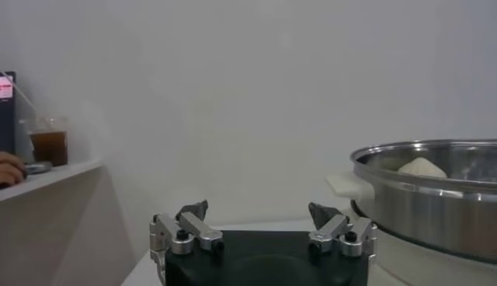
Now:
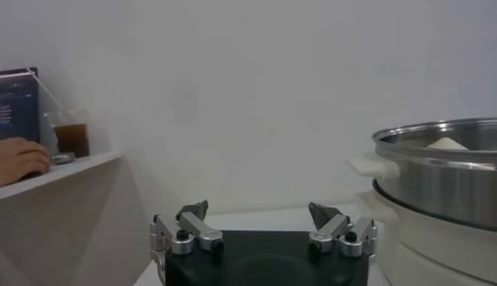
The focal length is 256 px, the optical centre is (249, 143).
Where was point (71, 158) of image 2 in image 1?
[48, 168]
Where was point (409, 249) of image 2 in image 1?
[384, 269]
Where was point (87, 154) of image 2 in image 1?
[65, 162]
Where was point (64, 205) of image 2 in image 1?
[39, 215]
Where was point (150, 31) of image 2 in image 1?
[135, 40]
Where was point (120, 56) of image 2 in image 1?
[104, 63]
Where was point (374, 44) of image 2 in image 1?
[357, 61]
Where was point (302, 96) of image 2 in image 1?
[286, 110]
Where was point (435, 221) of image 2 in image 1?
[407, 244]
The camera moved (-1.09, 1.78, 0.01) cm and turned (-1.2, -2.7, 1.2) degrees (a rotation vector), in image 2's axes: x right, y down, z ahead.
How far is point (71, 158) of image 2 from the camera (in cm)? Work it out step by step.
In image 1: (48, 168)
Lens distortion: small
Without the rotation = (48, 168) rotated by (1.2, 2.7, -1.2) degrees = (68, 166)
Parallax in y = 166 - 158 = 8 px, too small to triangulate
Depth ≈ 62.7 cm
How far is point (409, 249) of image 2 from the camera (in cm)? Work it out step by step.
In image 1: (384, 269)
Lens distortion: small
Without the rotation = (384, 269) rotated by (1.2, 2.7, -1.2) degrees = (401, 263)
Parallax in y = 263 - 249 = 14 px
Pixels from centre = 263 - 143 = 120 px
Depth = (focal length * move down - pixels from centre * move ahead) / parallax = (256 * 1.78 - 120 * 0.01) / 14 = (455.68 - 1.2) / 14 = 454.48 / 14 = 32.5 cm
